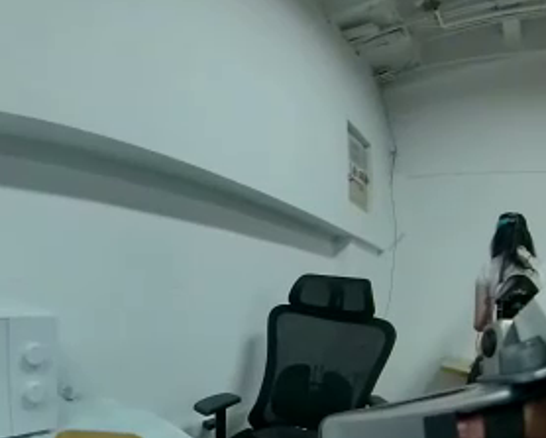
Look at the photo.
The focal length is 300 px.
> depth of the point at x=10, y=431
28.5 centimetres
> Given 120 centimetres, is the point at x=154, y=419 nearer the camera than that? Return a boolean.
true
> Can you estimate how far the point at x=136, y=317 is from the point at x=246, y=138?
83.6 centimetres
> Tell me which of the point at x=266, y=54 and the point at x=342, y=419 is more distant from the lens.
the point at x=266, y=54
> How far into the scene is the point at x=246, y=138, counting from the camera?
127.4 centimetres
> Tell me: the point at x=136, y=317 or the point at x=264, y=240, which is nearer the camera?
the point at x=136, y=317
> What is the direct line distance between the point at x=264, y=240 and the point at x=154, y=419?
109.9 centimetres
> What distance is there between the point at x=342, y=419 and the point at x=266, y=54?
163.2 centimetres
